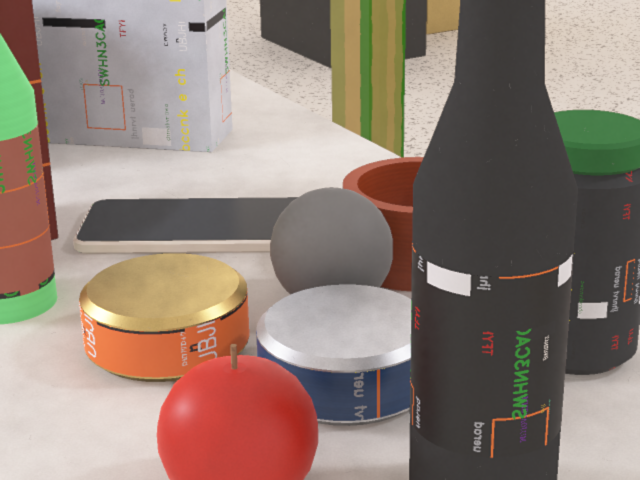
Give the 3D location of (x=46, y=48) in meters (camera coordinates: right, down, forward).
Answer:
(-0.204, -0.143, 0.903)

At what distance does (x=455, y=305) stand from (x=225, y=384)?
0.323ft

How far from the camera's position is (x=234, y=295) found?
0.602 m

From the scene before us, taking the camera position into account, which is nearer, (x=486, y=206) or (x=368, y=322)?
(x=486, y=206)

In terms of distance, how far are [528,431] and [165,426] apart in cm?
14.1

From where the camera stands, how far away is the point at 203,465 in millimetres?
463

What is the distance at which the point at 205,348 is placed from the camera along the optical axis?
58.9 centimetres

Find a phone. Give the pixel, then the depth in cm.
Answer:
[179, 225], 75.6 cm

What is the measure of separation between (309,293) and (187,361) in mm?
69

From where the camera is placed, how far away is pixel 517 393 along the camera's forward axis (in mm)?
446

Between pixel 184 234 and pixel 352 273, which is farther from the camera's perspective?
pixel 184 234

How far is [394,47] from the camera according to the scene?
211.8cm

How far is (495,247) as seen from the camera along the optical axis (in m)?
0.422

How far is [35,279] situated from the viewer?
654 mm

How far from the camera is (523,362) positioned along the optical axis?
1.448 feet

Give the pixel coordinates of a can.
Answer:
(343,350)

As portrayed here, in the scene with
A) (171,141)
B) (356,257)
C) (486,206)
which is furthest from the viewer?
(171,141)

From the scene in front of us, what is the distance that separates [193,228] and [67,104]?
223mm

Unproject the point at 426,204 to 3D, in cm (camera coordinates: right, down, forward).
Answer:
(3.8, -1.3, 43.2)
